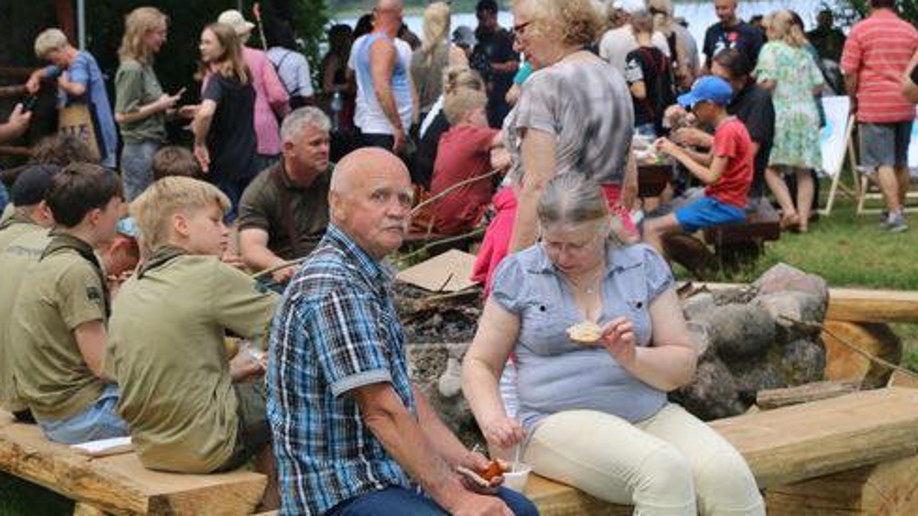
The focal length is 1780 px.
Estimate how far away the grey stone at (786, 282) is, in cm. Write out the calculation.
Opposite edges: (753, 282), (828, 290)
Actual size ≈ 30.0 cm
Size in pixels = √((828 − 753)² + (290 − 282)²) = 75 px
Depth = focal length × actual size ÷ size in pixels = 1780 × 30.0 ÷ 75 = 712.0 cm
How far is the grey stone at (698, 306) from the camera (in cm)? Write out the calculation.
Opposite edges: (682, 305), (714, 305)
Actual size ≈ 12.1 cm
Size in pixels = 714 − 682 = 32 px
Depth = focal length × actual size ÷ size in pixels = 1780 × 12.1 ÷ 32 = 673.1 cm
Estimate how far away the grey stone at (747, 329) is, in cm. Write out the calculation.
Opposite edges: (708, 329), (778, 329)
Actual size ≈ 25.3 cm
Size in pixels = 778 − 708 = 70 px
Depth = focal length × actual size ÷ size in pixels = 1780 × 25.3 ÷ 70 = 643.3 cm
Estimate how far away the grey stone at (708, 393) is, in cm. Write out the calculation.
Opposite edges: (698, 366), (746, 410)
Actual size ≈ 22.9 cm
Size in pixels = √((746 − 698)² + (410 − 366)²) = 65 px
Depth = focal length × actual size ÷ size in pixels = 1780 × 22.9 ÷ 65 = 627.1 cm
